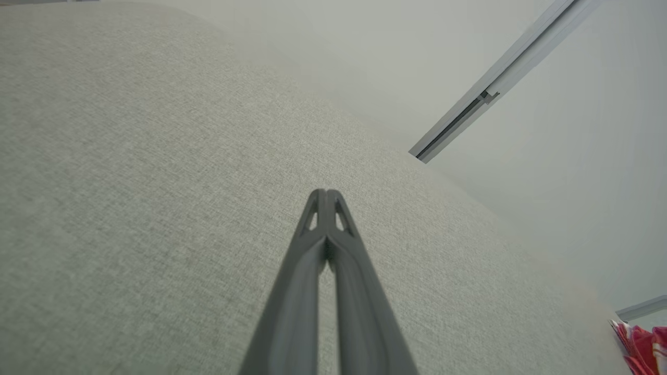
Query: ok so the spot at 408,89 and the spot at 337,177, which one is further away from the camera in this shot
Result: the spot at 408,89
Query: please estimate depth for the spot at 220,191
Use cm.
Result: 17.8 cm
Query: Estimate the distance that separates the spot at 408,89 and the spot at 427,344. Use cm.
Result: 60.2 cm
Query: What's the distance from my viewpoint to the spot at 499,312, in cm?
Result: 24.7 cm
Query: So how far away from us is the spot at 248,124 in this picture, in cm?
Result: 24.2 cm
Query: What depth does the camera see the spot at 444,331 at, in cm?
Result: 19.7 cm
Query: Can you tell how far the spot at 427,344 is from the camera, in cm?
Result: 18.1 cm
